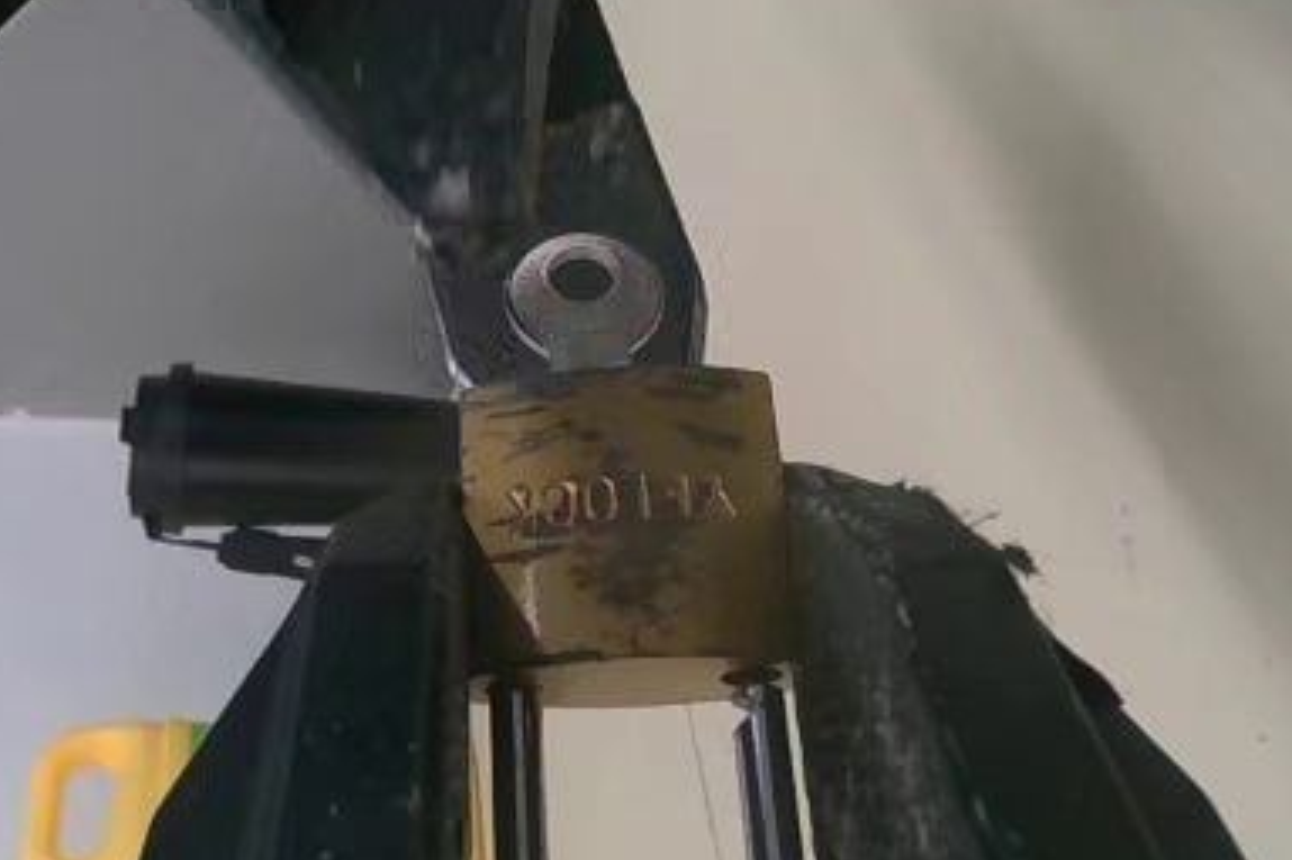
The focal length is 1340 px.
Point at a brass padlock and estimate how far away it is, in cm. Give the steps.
Pixel: (615, 537)
Edge pixels: (467, 516), (784, 516)
Span in the image = 784 - 467 = 317 px
Physical span ≈ 2.3 cm
Distance from the camera = focal length × physical span / span in the image = 1340 × 2.3 / 317 = 9.7 cm
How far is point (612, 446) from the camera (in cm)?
9.5
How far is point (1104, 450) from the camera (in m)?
0.196
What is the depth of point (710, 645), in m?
0.090
